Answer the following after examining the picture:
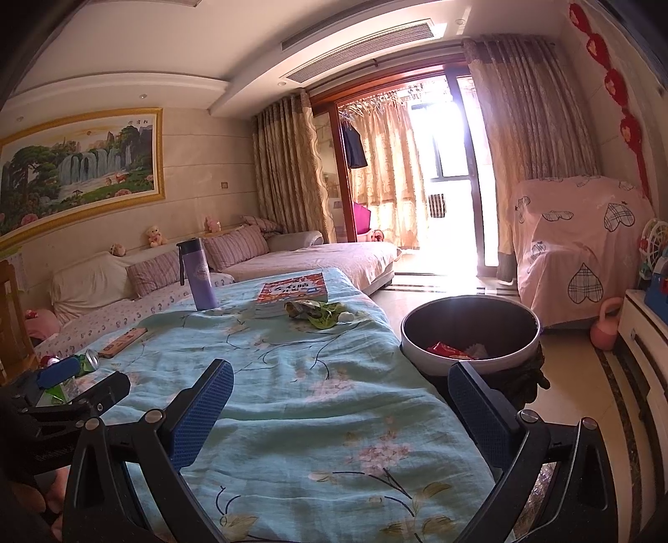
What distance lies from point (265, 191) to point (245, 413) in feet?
10.09

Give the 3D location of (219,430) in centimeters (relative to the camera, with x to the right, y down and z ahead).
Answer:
(-12.2, 14.6, 21.1)

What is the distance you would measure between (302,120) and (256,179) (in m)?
1.00

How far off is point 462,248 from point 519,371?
316.8 cm

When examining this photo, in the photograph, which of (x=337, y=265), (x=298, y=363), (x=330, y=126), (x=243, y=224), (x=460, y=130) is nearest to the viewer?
(x=298, y=363)

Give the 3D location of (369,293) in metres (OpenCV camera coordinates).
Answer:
(0.224, 0.051, 1.901)

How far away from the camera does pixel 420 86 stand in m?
2.14

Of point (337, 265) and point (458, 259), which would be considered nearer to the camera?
point (337, 265)

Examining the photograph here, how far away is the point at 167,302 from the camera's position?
4.652ft

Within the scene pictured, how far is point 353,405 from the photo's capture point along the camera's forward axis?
0.23 m

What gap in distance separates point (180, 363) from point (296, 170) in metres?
2.62

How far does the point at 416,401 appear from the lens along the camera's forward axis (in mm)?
211

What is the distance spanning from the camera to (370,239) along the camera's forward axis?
3.49m

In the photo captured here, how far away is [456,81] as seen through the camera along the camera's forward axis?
157.6 centimetres

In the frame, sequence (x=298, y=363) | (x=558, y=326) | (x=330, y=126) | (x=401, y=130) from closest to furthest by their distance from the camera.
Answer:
1. (x=298, y=363)
2. (x=558, y=326)
3. (x=330, y=126)
4. (x=401, y=130)

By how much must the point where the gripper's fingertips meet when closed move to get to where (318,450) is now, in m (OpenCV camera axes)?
(-0.019, 0.104, 0.059)

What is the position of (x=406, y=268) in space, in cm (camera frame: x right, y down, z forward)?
(72.5, -19.5, 268.4)

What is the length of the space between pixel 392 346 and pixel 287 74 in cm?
272.2

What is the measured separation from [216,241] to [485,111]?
2582 millimetres

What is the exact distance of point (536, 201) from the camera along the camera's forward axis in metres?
1.20

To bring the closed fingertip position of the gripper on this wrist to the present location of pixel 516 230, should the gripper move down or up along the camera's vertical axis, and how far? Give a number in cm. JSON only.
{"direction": "up", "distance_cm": 42.7}

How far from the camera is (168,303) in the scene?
141.8cm

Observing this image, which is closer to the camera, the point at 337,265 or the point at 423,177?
the point at 337,265

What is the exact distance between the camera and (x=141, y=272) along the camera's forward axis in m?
1.66

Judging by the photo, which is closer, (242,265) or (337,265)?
(337,265)

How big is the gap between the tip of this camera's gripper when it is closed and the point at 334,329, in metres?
0.29

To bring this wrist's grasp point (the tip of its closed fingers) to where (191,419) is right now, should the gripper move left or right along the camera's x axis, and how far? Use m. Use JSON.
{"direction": "left", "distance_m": 0.052}
